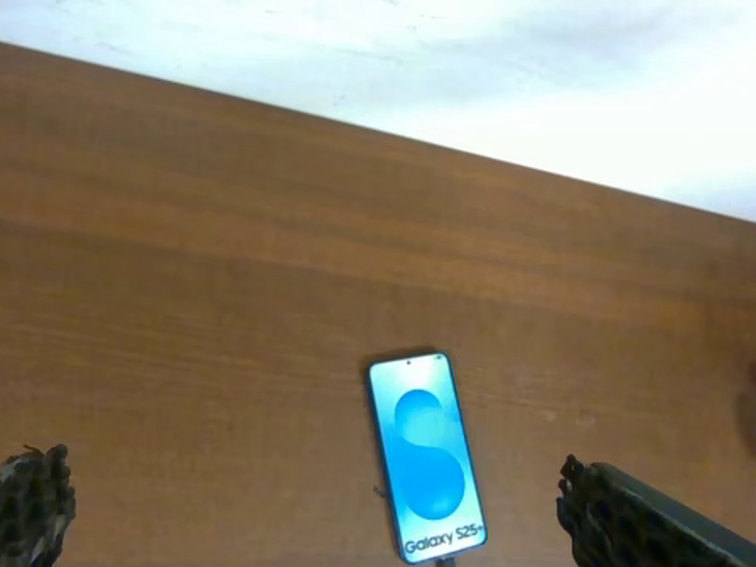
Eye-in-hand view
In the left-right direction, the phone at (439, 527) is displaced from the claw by 89 mm to the right.
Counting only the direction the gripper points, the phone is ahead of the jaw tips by 237 mm.
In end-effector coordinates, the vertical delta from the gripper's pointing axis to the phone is 284 mm down.
